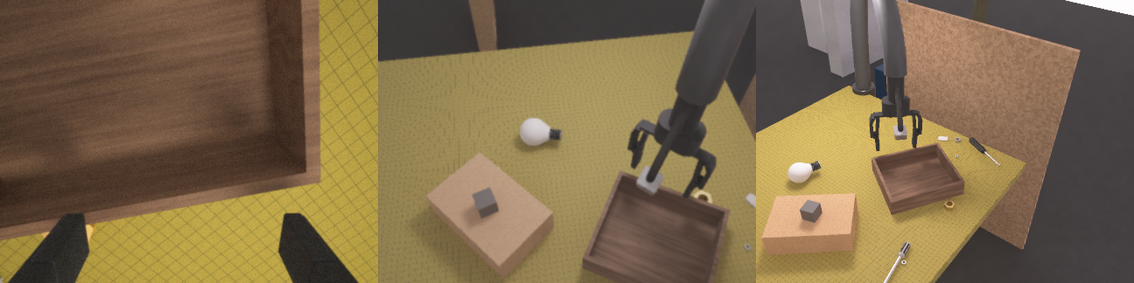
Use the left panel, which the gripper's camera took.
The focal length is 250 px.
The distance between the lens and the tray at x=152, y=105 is 16.6 cm.
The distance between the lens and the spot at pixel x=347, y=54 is 16.3 cm.
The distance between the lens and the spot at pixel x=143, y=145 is 17.4 cm.
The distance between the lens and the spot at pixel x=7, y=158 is 17.4 cm.
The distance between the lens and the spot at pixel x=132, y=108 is 16.6 cm.
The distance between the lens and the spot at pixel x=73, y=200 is 15.4 cm.
